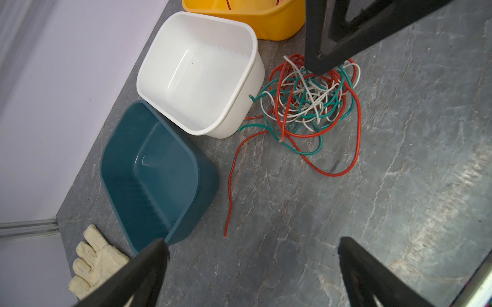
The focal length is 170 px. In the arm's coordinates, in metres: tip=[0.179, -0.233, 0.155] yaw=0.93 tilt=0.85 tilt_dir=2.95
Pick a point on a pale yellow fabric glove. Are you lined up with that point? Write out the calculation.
Pale yellow fabric glove: at (101, 260)
Going straight down, the gripper lands at: (297, 224)
Error right in the picture ~ -0.416 m
Error up in the picture ~ -0.082 m
Picture right, in the arm's axes = (cos(yaw), sin(yaw)) = (cos(0.93), sin(0.93)) = (0.598, 0.802)
Picture up, in the arm's axes = (-sin(yaw), cos(yaw)) = (-0.802, 0.598)
Move = error right * picture right + error up * picture up = -0.416 * (0.598, 0.802) + (-0.082) * (-0.802, 0.598) = (-0.183, -0.383) m
Goal = tip + move = (0.179, -0.233) + (-0.183, -0.383) = (-0.004, -0.616) m
Distance to move = sqrt((-0.183)**2 + (-0.383)**2) = 0.424 m
Lined up (within 0.02 m)? 0.424 >= 0.02, so no
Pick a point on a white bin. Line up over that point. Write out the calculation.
White bin: at (202, 69)
Going straight down, the gripper lands at: (297, 224)
Error right in the picture ~ -0.166 m
Error up in the picture ~ 0.271 m
Picture right, in the arm's axes = (cos(yaw), sin(yaw)) = (cos(0.93), sin(0.93)) = (0.598, 0.802)
Picture up, in the arm's axes = (-sin(yaw), cos(yaw)) = (-0.802, 0.598)
Move = error right * picture right + error up * picture up = -0.166 * (0.598, 0.802) + 0.271 * (-0.802, 0.598) = (-0.317, 0.029) m
Goal = tip + move = (0.179, -0.233) + (-0.317, 0.029) = (-0.138, -0.204) m
Distance to move = sqrt((-0.317)**2 + 0.029**2) = 0.318 m
Lined up before the move (within 0.02 m)? 0.318 >= 0.02, so no
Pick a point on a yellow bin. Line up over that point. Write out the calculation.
Yellow bin: at (275, 21)
Going straight down, the gripper lands at: (297, 224)
Error right in the picture ~ 0.001 m
Error up in the picture ~ 0.249 m
Picture right, in the arm's axes = (cos(yaw), sin(yaw)) = (cos(0.93), sin(0.93)) = (0.598, 0.802)
Picture up, in the arm's axes = (-sin(yaw), cos(yaw)) = (-0.802, 0.598)
Move = error right * picture right + error up * picture up = 0.001 * (0.598, 0.802) + 0.249 * (-0.802, 0.598) = (-0.199, 0.150) m
Goal = tip + move = (0.179, -0.233) + (-0.199, 0.150) = (-0.020, -0.083) m
Distance to move = sqrt((-0.199)**2 + 0.150**2) = 0.249 m
Lined up before the move (within 0.02 m)? 0.249 >= 0.02, so no
